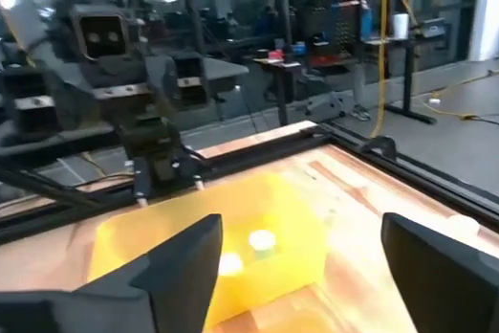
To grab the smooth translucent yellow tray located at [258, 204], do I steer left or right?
Left

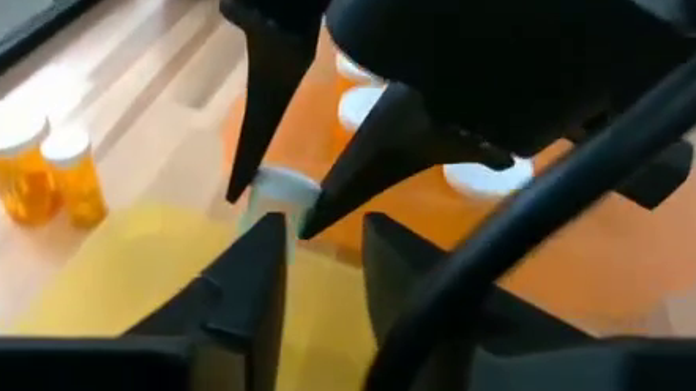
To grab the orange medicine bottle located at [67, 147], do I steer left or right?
Left

